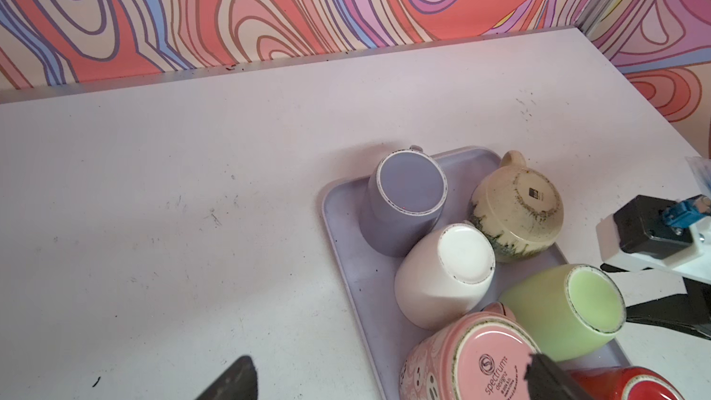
Sliding the cream mug at pixel column 514, row 206 straight sideways in the image until it meets the red mug at pixel column 637, row 395, which direction would it travel: left or right?
Right.
If the camera turned away from the cream mug at pixel column 514, row 206 by mistake, from which edge of the view would the cream mug at pixel column 514, row 206 leave, right or left?
Right.
With pixel rows counted downward from the top edge, which has the larger row number, the cream mug at pixel column 514, row 206 or the red mug at pixel column 637, row 395?
The red mug.
If a curtain were drawn across the photo starting from the right edge, would the pale green mug at pixel column 567, row 307 be hidden before the centre is?
Yes.
Which direction, left or right, would you tug the red mug at pixel column 637, row 395 to get it farther from the middle of the image?
Right.
If each object's y is its pixel distance from the top edge of the image, which is farther from zero, the red mug at pixel column 637, row 395 or the pale green mug at pixel column 567, row 307?
The red mug.
